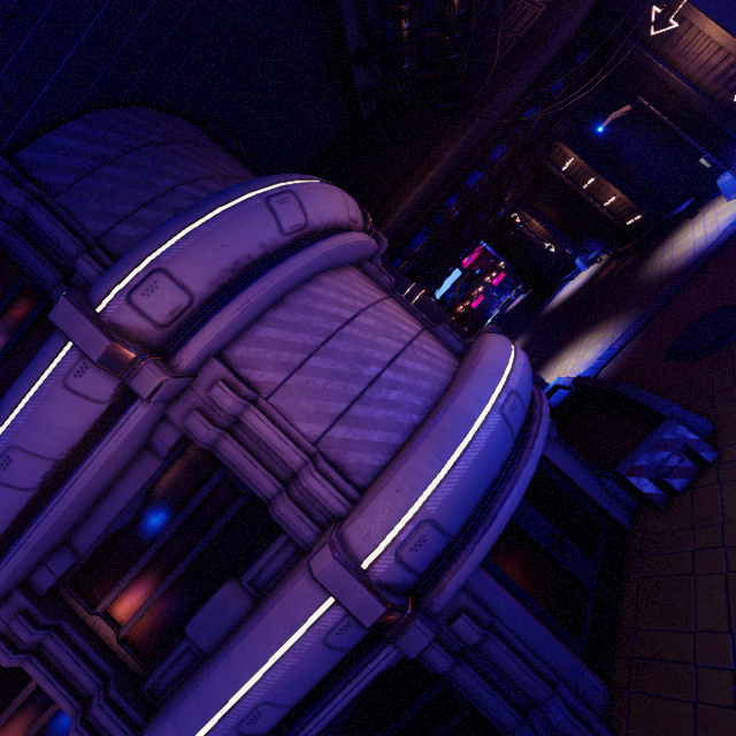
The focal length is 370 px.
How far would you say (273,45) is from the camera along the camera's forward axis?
8.49 meters

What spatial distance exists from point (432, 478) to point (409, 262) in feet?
45.2

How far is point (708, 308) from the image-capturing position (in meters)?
10.8

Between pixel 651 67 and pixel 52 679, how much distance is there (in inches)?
976

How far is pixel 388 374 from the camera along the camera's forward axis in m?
6.00

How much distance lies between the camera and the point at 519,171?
56.4 ft

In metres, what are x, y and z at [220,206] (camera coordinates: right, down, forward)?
(-2.10, -2.30, 5.24)

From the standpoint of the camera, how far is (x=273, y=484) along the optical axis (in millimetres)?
5434

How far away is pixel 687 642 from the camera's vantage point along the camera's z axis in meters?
5.14

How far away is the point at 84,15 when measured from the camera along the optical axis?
5.61 metres

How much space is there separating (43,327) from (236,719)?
6.63 meters

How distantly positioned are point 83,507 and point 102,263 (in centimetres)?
380

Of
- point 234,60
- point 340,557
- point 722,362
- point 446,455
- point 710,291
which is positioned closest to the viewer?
point 340,557

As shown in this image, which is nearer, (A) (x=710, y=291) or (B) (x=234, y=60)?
(B) (x=234, y=60)

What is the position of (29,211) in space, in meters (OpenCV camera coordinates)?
(-5.25, -2.43, 5.70)

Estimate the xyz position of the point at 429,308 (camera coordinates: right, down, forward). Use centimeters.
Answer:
(221, -213, 1323)

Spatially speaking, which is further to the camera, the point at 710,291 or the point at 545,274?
the point at 545,274

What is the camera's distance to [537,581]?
604cm

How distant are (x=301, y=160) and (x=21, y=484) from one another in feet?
38.3

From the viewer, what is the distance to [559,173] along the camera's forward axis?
2284 cm

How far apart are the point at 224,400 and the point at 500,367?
4.25 m

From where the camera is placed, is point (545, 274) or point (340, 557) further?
point (545, 274)

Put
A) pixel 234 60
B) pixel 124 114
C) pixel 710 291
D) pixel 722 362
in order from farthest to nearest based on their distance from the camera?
pixel 710 291, pixel 722 362, pixel 234 60, pixel 124 114
